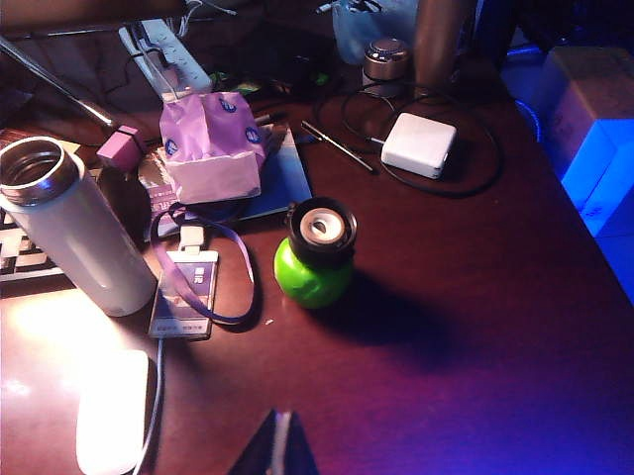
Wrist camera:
Question: To spot the white charger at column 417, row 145 near the end of an edge-to-edge sweep of the photo, should the sweep begin at the right or left edge?
Answer: left

Question: To put the white charger at the image centre by turning the camera, should the camera turn right or left?
Answer: right

